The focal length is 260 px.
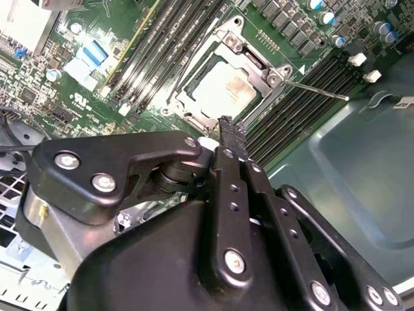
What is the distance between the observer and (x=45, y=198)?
6.9cm

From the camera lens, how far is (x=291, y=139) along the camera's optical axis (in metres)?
0.241

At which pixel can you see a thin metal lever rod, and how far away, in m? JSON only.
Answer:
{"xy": [317, 90], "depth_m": 0.216}

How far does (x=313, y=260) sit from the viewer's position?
0.250 feet

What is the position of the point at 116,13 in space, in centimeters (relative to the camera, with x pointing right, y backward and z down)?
(-6.7, -19.1, -10.6)

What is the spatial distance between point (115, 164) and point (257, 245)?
0.051 metres

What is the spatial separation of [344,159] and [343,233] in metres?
0.062

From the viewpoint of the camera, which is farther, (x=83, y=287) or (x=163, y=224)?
(x=163, y=224)

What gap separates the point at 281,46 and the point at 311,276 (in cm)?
18.0

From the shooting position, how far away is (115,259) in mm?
57

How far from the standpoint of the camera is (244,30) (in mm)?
196

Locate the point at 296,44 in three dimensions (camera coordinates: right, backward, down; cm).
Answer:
(7.0, -19.6, -8.4)

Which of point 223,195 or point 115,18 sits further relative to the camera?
point 115,18

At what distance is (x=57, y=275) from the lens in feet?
0.735

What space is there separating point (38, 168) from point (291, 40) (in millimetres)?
191

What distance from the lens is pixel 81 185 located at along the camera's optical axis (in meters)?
0.066

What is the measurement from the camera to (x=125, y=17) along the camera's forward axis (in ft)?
0.631

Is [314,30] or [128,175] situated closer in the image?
[128,175]
